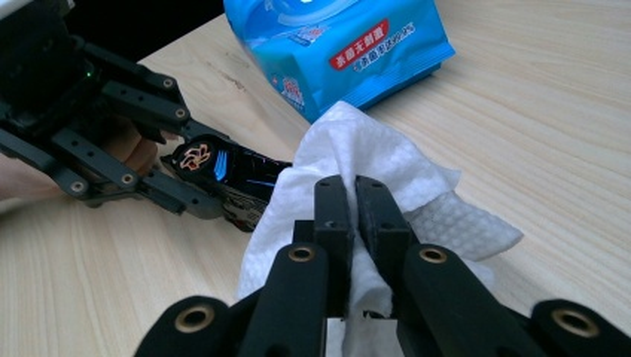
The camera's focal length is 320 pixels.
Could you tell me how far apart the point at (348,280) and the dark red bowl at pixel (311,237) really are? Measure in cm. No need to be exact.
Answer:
no dark red bowl in view
